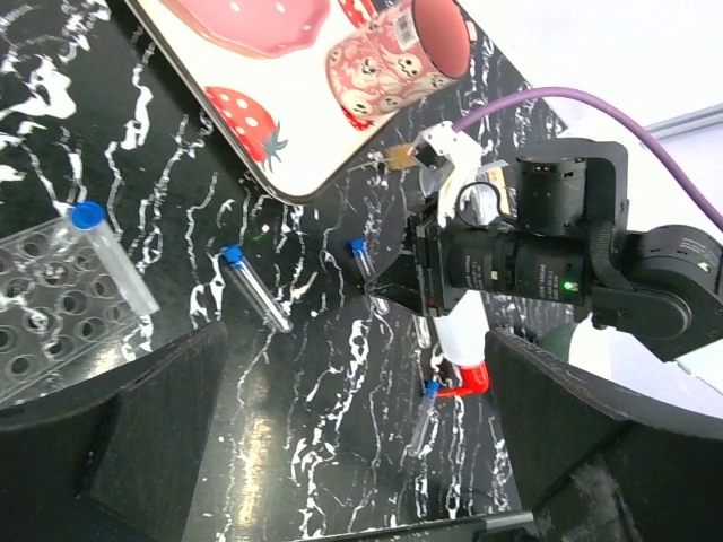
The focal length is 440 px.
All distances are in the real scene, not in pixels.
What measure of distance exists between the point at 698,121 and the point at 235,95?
2.930ft

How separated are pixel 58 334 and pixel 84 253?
5.4cm

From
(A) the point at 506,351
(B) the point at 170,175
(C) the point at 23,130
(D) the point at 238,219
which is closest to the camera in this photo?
(A) the point at 506,351

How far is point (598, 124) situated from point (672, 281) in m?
0.661

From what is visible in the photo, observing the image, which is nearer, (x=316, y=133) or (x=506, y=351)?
(x=506, y=351)

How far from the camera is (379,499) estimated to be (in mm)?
445

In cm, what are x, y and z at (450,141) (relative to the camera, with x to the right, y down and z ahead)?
(6.4, -9.9, 32.5)

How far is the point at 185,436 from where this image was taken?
4.40 inches

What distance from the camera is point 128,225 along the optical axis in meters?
0.308

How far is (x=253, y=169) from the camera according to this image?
0.362m

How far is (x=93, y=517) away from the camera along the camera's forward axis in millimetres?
74

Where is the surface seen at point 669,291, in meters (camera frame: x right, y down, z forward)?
(0.190, 0.010, 0.271)

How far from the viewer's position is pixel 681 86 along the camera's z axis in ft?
2.570

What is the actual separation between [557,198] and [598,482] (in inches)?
9.63

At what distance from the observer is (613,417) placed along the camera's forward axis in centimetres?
7.5

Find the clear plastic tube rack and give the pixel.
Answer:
[40, 328]

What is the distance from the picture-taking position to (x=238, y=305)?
36.0 cm

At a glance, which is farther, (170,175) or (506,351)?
(170,175)
